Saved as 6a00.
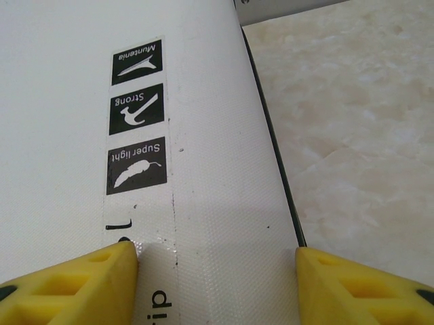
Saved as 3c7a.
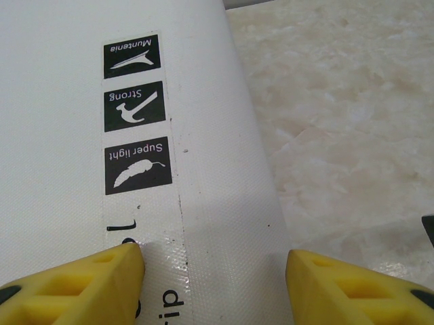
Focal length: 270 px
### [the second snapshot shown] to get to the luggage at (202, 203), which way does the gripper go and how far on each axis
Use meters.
0.005m to the left, 0.006m up and 0.027m forward

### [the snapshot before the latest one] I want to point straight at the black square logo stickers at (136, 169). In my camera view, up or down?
up

